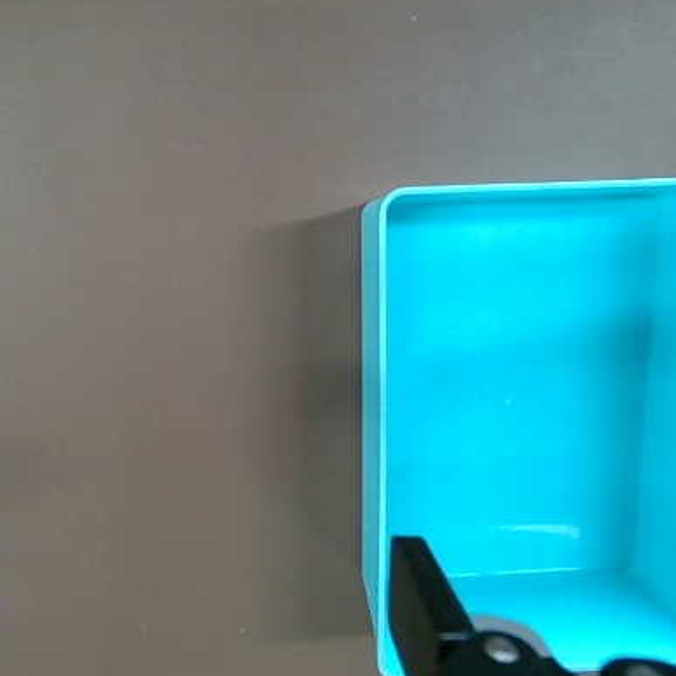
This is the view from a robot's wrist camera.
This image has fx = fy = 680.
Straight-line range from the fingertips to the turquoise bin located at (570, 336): 427 mm.
